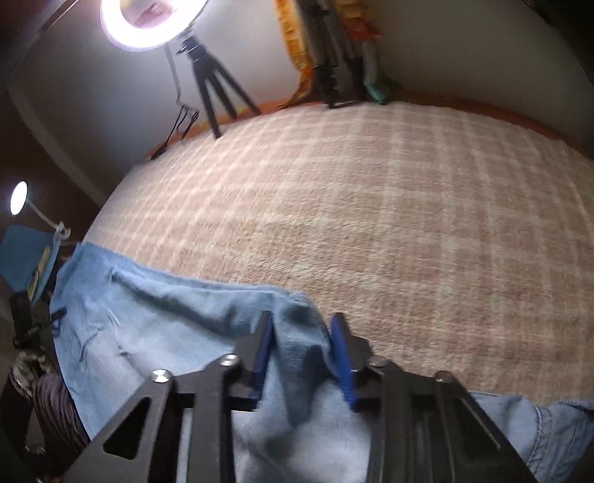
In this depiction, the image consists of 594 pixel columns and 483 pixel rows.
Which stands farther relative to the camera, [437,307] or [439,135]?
[439,135]

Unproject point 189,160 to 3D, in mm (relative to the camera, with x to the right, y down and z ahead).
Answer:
(-211, -180, 374)

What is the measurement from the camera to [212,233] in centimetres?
23.4

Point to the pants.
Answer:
(156, 334)

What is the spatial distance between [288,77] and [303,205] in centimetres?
28.5

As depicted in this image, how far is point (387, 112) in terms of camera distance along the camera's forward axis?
0.884 ft

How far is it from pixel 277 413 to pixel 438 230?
172 mm

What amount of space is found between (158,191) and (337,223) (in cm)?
34.6

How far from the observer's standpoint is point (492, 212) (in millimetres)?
149

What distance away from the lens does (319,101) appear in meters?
0.33

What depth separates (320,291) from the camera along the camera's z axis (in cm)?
16.5

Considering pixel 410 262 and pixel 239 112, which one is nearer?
pixel 410 262

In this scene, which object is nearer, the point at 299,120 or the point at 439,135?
the point at 439,135

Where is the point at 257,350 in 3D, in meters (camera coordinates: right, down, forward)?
(-0.016, 0.036, 0.082)

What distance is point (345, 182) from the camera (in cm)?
21.4

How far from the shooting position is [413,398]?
0.194 feet

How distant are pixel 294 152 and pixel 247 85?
0.23m

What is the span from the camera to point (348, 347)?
8.5 cm
